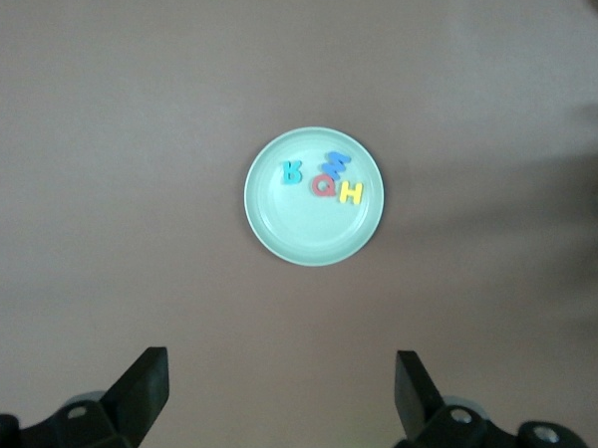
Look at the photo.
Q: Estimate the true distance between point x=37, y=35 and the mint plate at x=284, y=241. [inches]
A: 17.7 in
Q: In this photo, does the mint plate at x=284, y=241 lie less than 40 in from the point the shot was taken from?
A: yes
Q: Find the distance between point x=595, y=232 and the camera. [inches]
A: 23.1 in
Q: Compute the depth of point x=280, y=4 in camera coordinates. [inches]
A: 20.9 in
